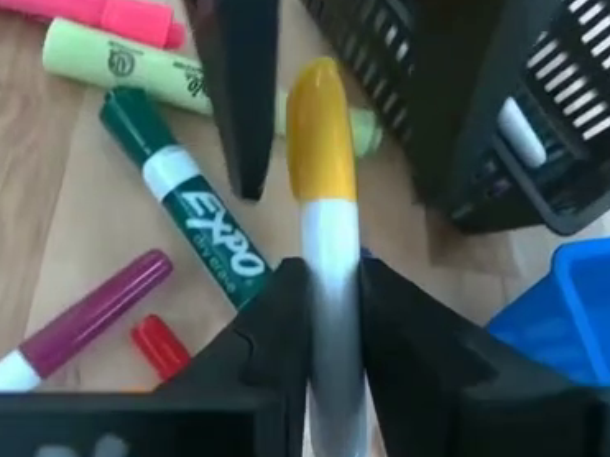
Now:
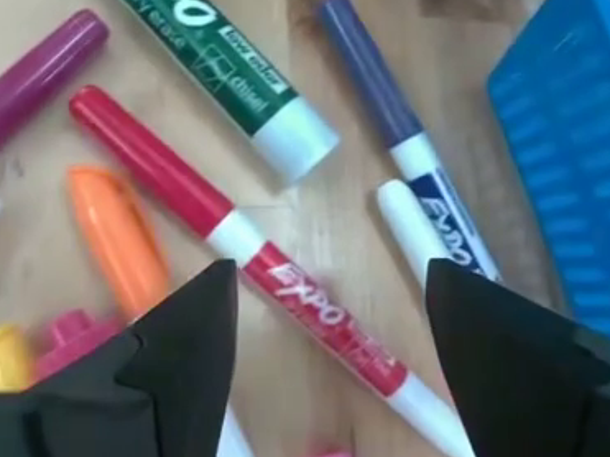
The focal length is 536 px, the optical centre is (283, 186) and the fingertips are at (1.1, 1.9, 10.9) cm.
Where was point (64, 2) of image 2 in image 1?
[140, 234]
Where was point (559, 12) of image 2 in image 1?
[542, 303]
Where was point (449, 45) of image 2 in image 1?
[451, 289]
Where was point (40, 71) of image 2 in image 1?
[110, 302]
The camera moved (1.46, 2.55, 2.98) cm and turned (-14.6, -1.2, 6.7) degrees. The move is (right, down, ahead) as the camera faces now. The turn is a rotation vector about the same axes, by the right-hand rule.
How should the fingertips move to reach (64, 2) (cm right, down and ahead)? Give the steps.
Match in image 1: (140, 234)
Lens distortion: small
With the camera's turn undone = (140, 234) rotated by (14.6, 1.2, -6.7) degrees = (150, 113)
Disparity in y = 113 − 2 = 111 px
Pixels from centre = 113 − 186 = -73 px
Depth = (focal length × move down − pixels from centre × move ahead) ÷ disparity = (536 × 2.55 − (-73) × 2.98) ÷ 111 = (1366.8 − (-217.54)) ÷ 111 = 1584.34 ÷ 111 = 14.3 cm
Right of the camera = (x − centre x) × depth ÷ focal length = (64 − 283) × 14.3 ÷ 536 = -5.8 cm
Down from the camera = (y − centre y) × depth ÷ focal length = (2 − 186) × 14.3 ÷ 536 = -4.9 cm
Offset = (right, down, depth) − fingertips = (-5.8, -4.9, 14.3) − (1.1, 1.9, 10.9) = (-6.9, -6.8, 3.4) cm
Between the fingers? no
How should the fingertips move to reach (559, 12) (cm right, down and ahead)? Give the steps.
Match in image 1: (542, 303)
Lens distortion: small
With the camera's turn undone = (542, 303) rotated by (14.6, 1.2, -6.7) degrees = (556, 134)
Disparity in y = 134 − 12 = 122 px
Pixels from centre = 134 − 186 = -52 px
Depth = (focal length × move down − pixels from centre × move ahead) ÷ disparity = (536 × 2.55 − (-52) × 2.98) ÷ 122 = (1366.8 − (-154.96)) ÷ 122 = 1521.76 ÷ 122 = 12.5 cm
Right of the camera = (x − centre x) × depth ÷ focal length = (559 − 283) × 12.5 ÷ 536 = 6.4 cm
Down from the camera = (y − centre y) × depth ÷ focal length = (12 − 186) × 12.5 ÷ 536 = -4.1 cm
Offset = (right, down, depth) − fingertips = (6.4, -4.1, 12.5) − (1.1, 1.9, 10.9) = (5.3, -6.0, 1.6) cm
Between the fingers? no
